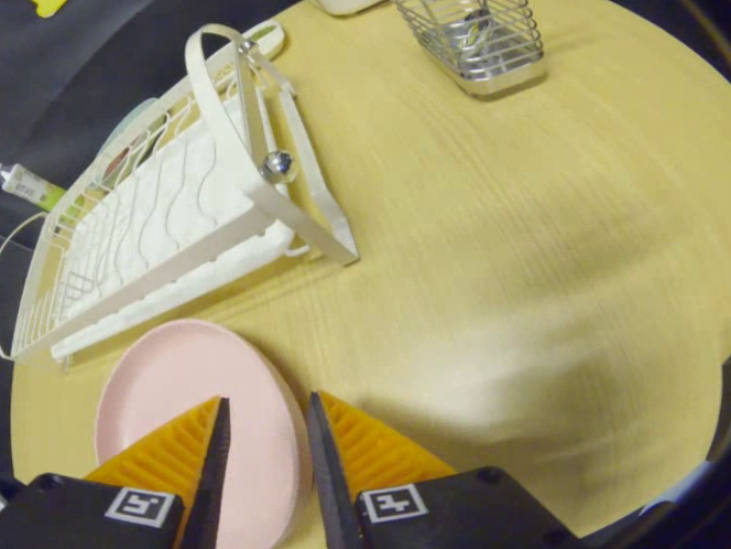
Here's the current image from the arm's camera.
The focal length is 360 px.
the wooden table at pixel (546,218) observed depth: 17.5 centimeters
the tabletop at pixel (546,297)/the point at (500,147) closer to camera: the tabletop at pixel (546,297)
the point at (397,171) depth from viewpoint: 22.7 centimeters
